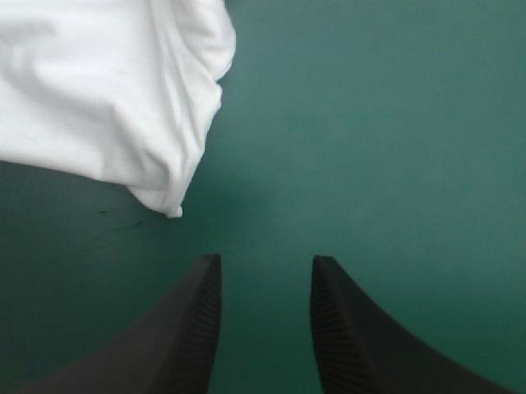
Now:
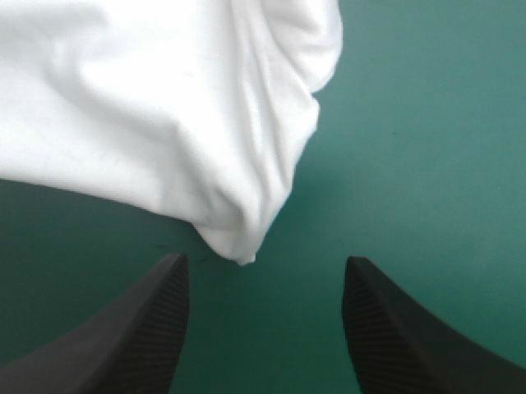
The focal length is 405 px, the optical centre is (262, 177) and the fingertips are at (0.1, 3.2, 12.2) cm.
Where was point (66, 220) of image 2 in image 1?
[21, 191]
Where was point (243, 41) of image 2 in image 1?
[163, 46]
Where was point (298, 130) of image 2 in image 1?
[206, 106]
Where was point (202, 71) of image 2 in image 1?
[132, 69]
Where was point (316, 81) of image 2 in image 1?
[217, 72]
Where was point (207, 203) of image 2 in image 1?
[140, 166]
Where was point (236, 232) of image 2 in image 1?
[164, 189]
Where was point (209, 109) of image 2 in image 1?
[139, 94]
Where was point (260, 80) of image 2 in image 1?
[176, 72]
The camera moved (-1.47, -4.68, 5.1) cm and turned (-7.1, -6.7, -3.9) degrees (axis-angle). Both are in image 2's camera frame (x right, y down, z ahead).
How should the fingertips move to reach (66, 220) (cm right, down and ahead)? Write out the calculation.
Same point in image 1: (21, 191)
Lens distortion: small
Corrected for the turn = (21, 191) rotated by (7.1, 6.7, 3.9) degrees = (81, 127)
Parallax in y = 127 - 220 = -93 px
Pixels from centre = 127 - 177 = -50 px
Depth = (focal length · move down - pixels from centre · move ahead) / parallax = (405 · (-4.68) - (-50) · 5.1) / (-93) = (-1895.4 - (-255)) / (-93) = -1640.4 / (-93) = 17.6 cm
Right of the camera = (x - centre x) · depth / focal length = (66 - 262) · 17.6 / 405 = -8.5 cm
Down from the camera = (y - centre y) · depth / focal length = (220 - 177) · 17.6 / 405 = 1.9 cm
Offset = (right, down, depth) - fingertips = (-8.5, 1.9, 17.6) - (0.1, 3.2, 12.2) = (-8.6, -1.3, 5.4) cm
If I closed now, would that point be between the fingertips? no
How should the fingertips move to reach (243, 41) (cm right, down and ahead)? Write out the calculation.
Same point in image 1: (163, 46)
Lens distortion: small
Corrected for the turn = (163, 46) rotated by (7.1, 6.7, 3.9) degrees = (219, -14)
Parallax in y = -14 - 41 = -55 px
Pixels from centre = -14 - 177 = -191 px
Depth = (focal length · move down - pixels from centre · move ahead) / parallax = (405 · (-4.68) - (-191) · 5.1) / (-55) = (-1895.4 - (-974.1)) / (-55) = -921.3 / (-55) = 16.8 cm
Right of the camera = (x - centre x) · depth / focal length = (243 - 262) · 16.8 / 405 = -0.8 cm
Down from the camera = (y - centre y) · depth / focal length = (41 - 177) · 16.8 / 405 = -5.6 cm
Offset = (right, down, depth) - fingertips = (-0.8, -5.6, 16.8) - (0.1, 3.2, 12.2) = (-0.9, -8.8, 4.6) cm
If I closed now, would that point be between the fingertips? no
